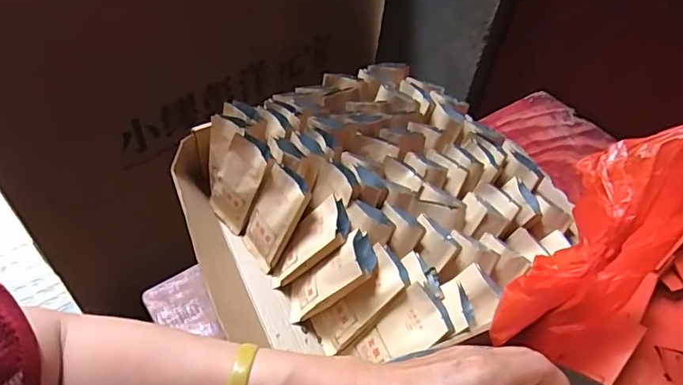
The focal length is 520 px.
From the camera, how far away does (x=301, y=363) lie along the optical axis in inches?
13.44

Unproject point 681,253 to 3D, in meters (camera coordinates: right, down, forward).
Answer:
(0.344, 0.061, 0.526)

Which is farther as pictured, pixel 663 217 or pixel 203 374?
pixel 663 217

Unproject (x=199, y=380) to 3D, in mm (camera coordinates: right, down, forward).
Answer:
(-91, 120, 330)

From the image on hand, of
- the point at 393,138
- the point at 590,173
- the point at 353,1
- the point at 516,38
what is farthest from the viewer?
the point at 353,1

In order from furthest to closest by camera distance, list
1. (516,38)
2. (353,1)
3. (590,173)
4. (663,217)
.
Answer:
(353,1)
(516,38)
(663,217)
(590,173)

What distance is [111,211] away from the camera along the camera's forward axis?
31.27 inches

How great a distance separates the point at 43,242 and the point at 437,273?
23.56 inches

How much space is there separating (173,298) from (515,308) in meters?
0.325

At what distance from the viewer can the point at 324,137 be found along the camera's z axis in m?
0.539

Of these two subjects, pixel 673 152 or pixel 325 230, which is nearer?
pixel 673 152

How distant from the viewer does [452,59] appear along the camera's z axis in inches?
34.66

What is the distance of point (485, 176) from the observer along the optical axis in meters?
0.520

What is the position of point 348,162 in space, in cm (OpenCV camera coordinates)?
(0.7, -3.0, 51.2)

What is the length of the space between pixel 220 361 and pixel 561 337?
0.928 ft

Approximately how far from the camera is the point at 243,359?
344mm

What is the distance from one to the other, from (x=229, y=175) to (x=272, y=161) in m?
0.058

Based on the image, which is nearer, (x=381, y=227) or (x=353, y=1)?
(x=381, y=227)

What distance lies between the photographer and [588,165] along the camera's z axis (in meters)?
0.367

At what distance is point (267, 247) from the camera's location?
0.518 metres

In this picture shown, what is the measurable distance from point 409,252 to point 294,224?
0.113m

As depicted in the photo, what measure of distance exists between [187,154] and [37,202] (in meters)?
0.324

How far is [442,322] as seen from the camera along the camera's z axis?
1.384ft
